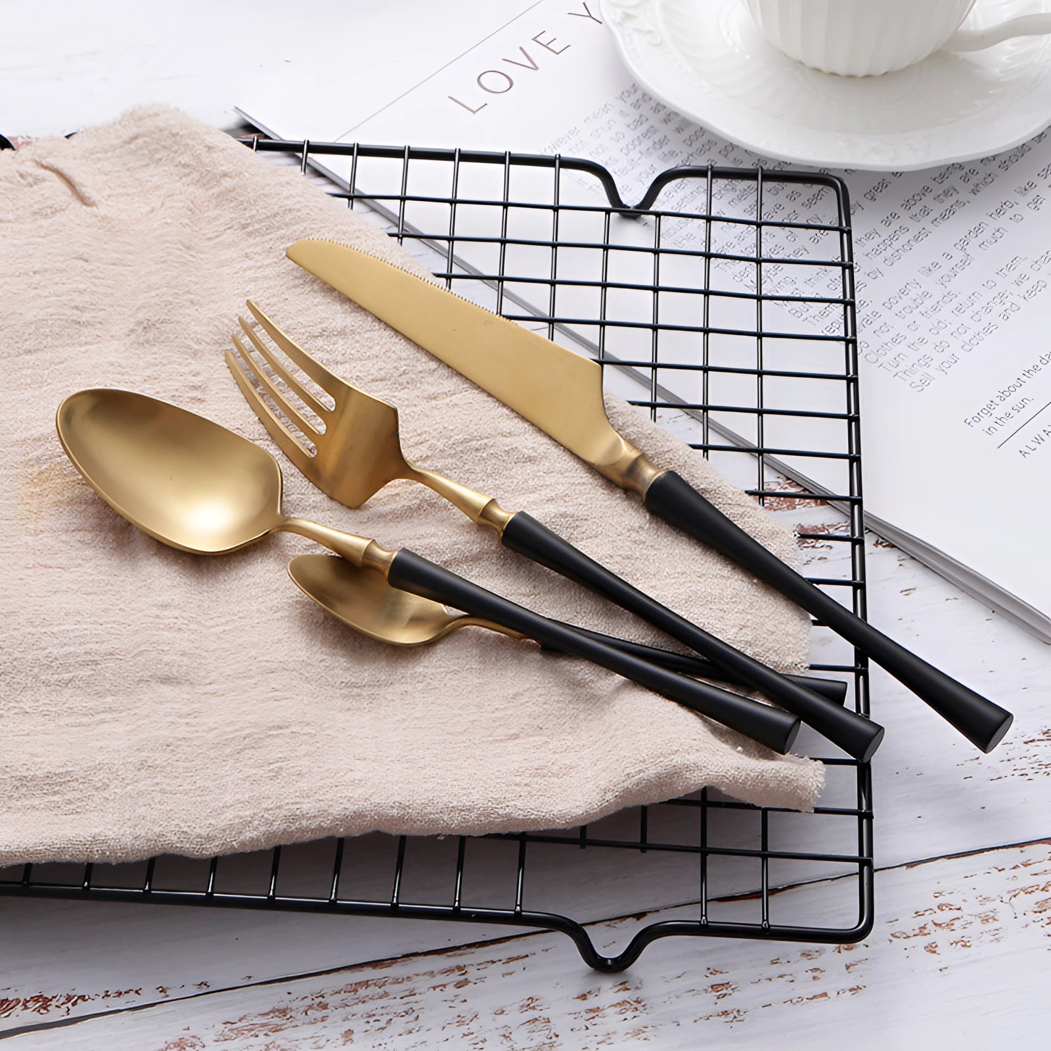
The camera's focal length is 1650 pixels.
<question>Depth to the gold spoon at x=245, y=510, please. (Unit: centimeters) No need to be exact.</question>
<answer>42 cm</answer>
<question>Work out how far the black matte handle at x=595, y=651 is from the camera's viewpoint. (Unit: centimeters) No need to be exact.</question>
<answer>39 cm</answer>
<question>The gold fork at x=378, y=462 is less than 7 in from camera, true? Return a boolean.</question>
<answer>False</answer>
